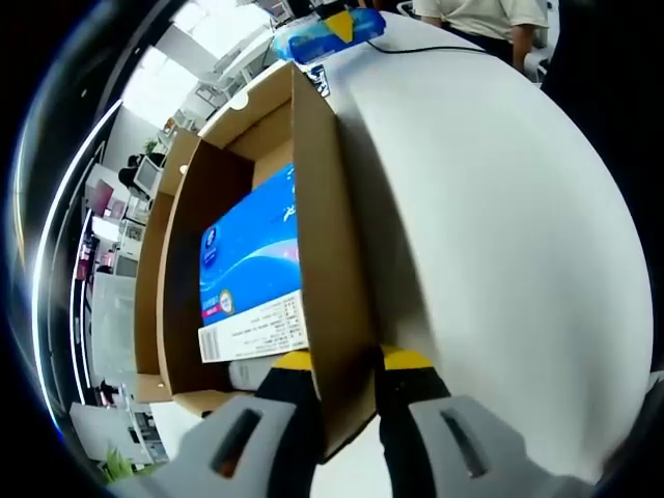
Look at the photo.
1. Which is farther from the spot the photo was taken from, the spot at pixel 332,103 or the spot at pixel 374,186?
the spot at pixel 332,103
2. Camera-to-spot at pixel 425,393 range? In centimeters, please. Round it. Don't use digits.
seven centimetres
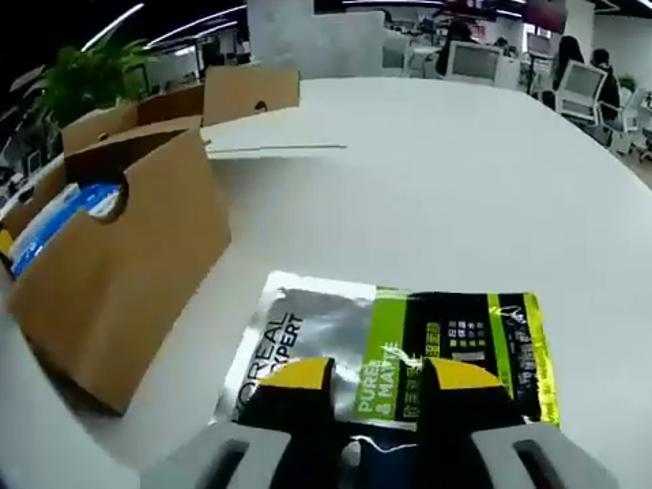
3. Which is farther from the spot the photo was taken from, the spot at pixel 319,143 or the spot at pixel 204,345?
the spot at pixel 319,143
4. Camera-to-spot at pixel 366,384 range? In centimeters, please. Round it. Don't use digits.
twelve centimetres
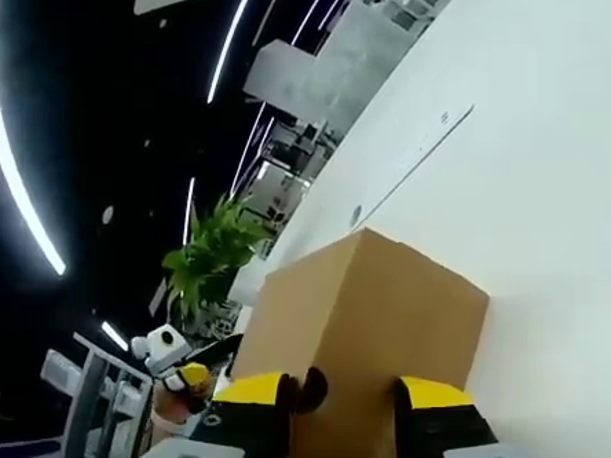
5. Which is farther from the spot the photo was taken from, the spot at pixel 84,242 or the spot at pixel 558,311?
the spot at pixel 84,242
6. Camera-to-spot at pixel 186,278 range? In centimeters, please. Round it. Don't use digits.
seventy-two centimetres
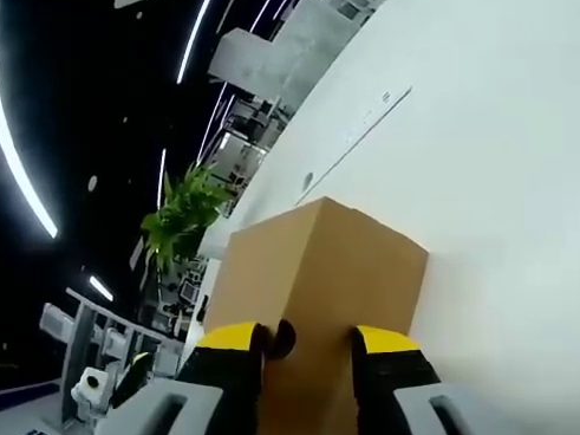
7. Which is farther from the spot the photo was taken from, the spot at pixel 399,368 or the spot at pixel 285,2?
the spot at pixel 285,2
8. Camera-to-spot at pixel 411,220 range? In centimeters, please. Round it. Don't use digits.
nineteen centimetres
